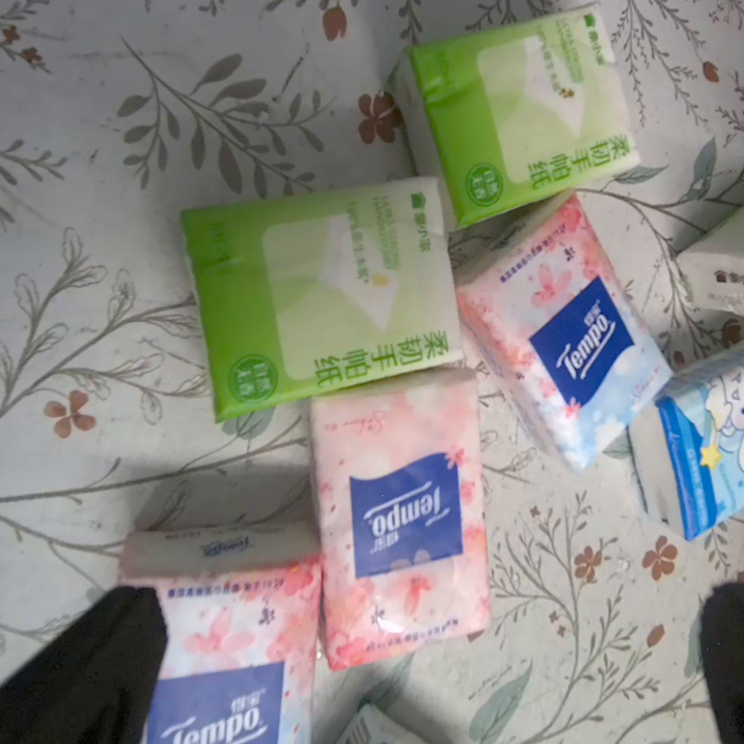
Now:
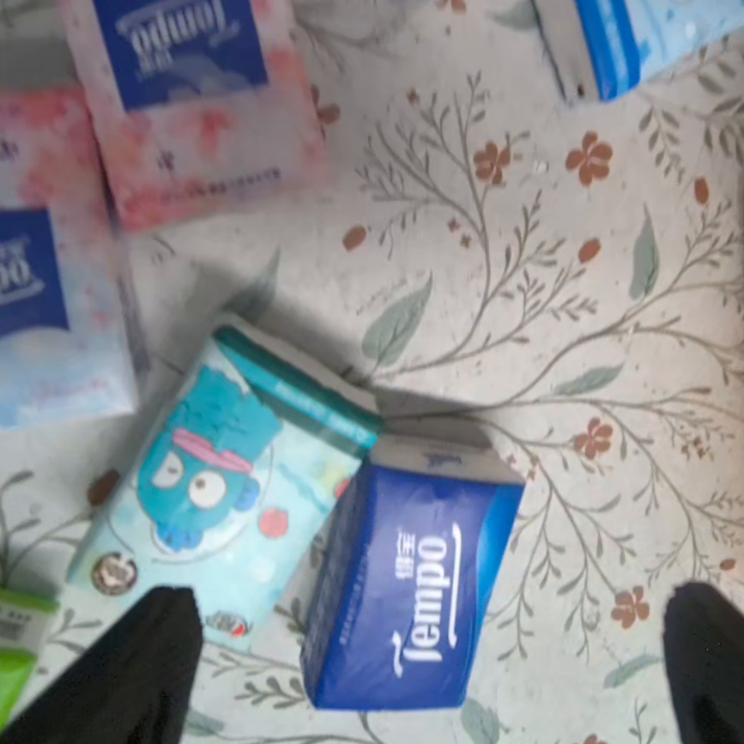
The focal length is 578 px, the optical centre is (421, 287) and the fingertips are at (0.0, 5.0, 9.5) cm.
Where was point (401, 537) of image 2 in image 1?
out of view
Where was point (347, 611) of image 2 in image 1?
out of view
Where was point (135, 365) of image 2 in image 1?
out of view
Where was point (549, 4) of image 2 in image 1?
[645, 449]
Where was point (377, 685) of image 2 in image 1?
out of view
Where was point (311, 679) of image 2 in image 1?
out of view
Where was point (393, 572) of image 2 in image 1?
out of view
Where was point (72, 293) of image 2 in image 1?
[284, 733]
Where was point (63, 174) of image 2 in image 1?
[300, 631]
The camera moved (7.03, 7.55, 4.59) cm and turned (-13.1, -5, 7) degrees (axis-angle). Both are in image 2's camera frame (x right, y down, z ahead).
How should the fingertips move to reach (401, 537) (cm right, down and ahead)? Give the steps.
In image 1: out of view, so can't triangulate
Estimated depth ~ 16.3 cm
Right of the camera ~ -0.6 cm
Down from the camera ~ 6.6 cm
Offset = (right, down, depth) - fingertips = (-0.6, 6.6, 16.3) - (0.0, 5.0, 9.5) = (-0.6, 1.6, 6.8) cm
Between the fingers? no
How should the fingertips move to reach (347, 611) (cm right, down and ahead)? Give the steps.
In image 1: out of view, so can't triangulate
Estimated depth ~ 16.3 cm
Right of the camera ~ -2.1 cm
Down from the camera ~ 8.6 cm
Offset = (right, down, depth) - fingertips = (-2.1, 8.6, 16.3) - (0.0, 5.0, 9.5) = (-2.1, 3.6, 6.8) cm
Between the fingers? no
